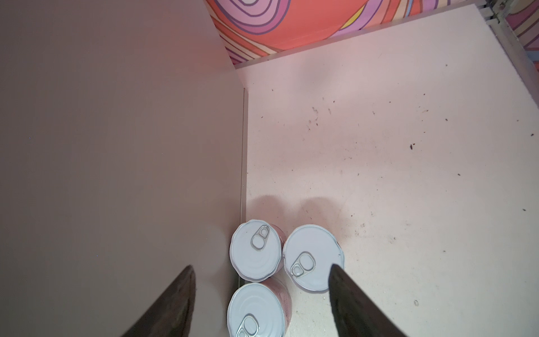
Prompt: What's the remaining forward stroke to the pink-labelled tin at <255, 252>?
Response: 12.2 centimetres

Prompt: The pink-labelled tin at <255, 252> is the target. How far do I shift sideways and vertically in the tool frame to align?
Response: left by 0.2 centimetres / down by 12.6 centimetres

